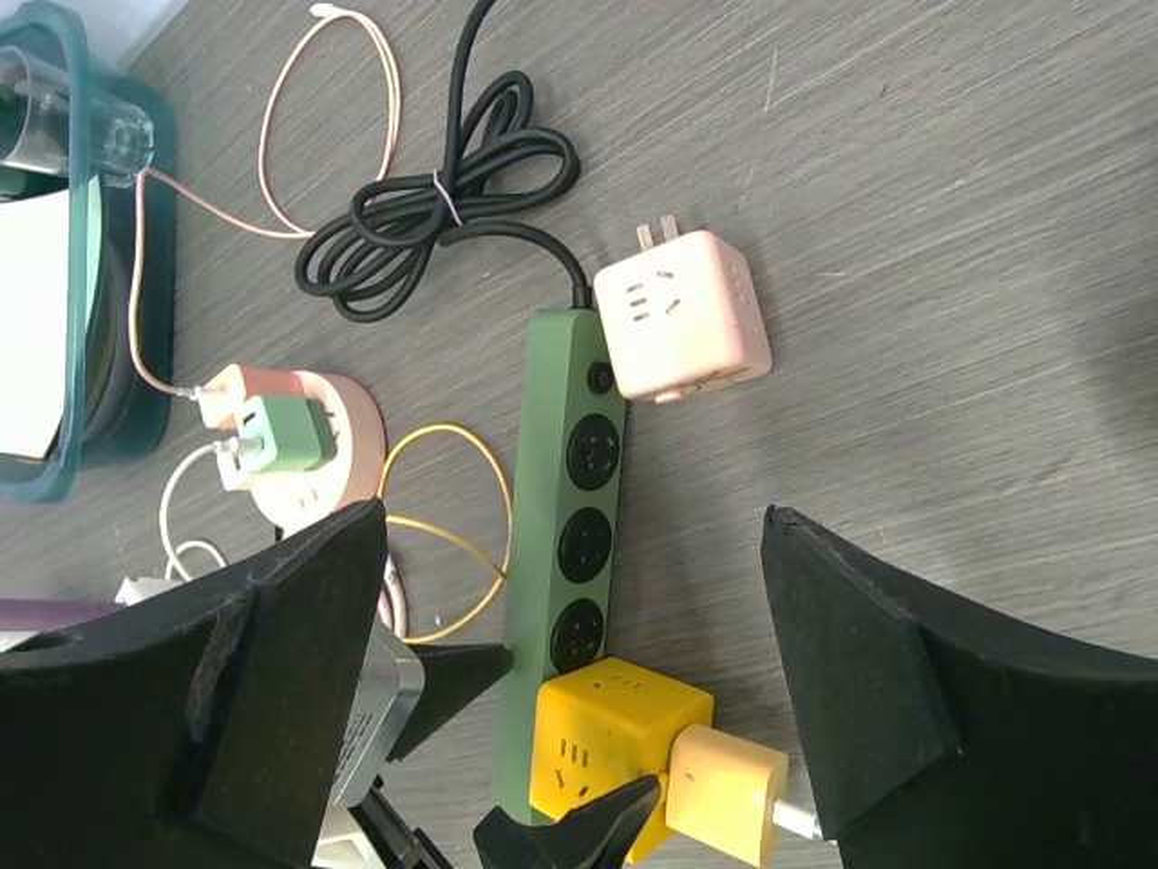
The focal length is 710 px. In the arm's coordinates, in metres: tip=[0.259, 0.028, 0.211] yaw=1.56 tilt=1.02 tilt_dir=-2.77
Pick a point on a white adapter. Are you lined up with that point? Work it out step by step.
White adapter: at (681, 317)
Going straight down, the gripper lands at: (804, 488)
Error right in the picture ≈ -0.034 m
Error up in the picture ≈ 0.070 m
Picture right, in the arm's axes = (cos(yaw), sin(yaw)) = (cos(1.56), sin(1.56)) = (0.011, 1.000)
Picture up, in the arm's axes = (-sin(yaw), cos(yaw)) = (-1.000, 0.011)
Move = error right * picture right + error up * picture up = -0.034 * (0.011, 1.000) + 0.070 * (-1.000, 0.011) = (-0.070, -0.033) m
Target = tip + move = (0.259, 0.028) + (-0.070, -0.033) = (0.189, -0.005) m
Distance to move = sqrt((-0.070)^2 + (-0.033)^2) = 0.077 m
Lined up (within 0.02 m)? 0.077 >= 0.02, so no
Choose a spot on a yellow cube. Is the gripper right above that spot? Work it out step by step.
Yellow cube: at (612, 716)
Going straight down, the gripper lands at: (804, 488)
Error right in the picture ≈ -0.067 m
Error up in the picture ≈ -0.097 m
Picture right, in the arm's axes = (cos(yaw), sin(yaw)) = (cos(1.56), sin(1.56)) = (0.011, 1.000)
Picture up, in the arm's axes = (-sin(yaw), cos(yaw)) = (-1.000, 0.011)
Move = error right * picture right + error up * picture up = -0.067 * (0.011, 1.000) + (-0.097) * (-1.000, 0.011) = (0.096, -0.068) m
Target = tip + move = (0.259, 0.028) + (0.096, -0.068) = (0.355, -0.040) m
Distance to move = sqrt(0.096^2 + (-0.068)^2) = 0.118 m
Lined up (within 0.02 m)? 0.118 >= 0.02, so no
